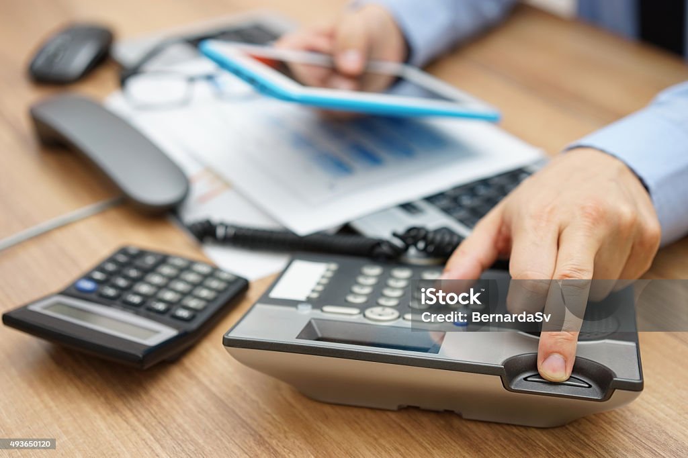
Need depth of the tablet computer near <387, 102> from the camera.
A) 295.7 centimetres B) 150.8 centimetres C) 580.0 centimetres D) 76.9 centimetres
D
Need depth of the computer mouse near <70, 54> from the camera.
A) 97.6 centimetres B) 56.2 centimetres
A
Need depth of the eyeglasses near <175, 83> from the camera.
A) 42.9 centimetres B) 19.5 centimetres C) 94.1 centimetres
C
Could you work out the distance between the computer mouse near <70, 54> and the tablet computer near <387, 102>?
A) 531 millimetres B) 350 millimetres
B
